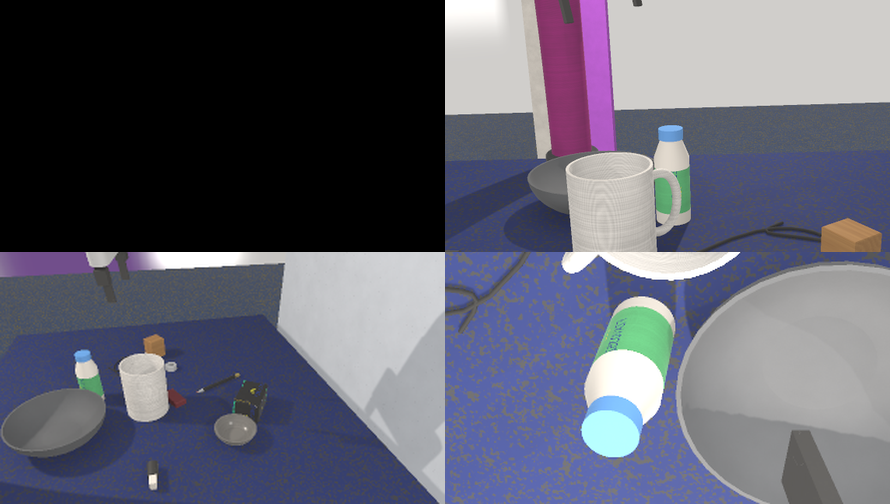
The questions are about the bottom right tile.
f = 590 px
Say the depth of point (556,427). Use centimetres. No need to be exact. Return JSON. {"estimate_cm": 46}
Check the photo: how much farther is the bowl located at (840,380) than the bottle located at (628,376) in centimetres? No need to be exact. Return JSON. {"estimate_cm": 9}
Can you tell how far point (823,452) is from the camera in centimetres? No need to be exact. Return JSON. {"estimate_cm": 42}
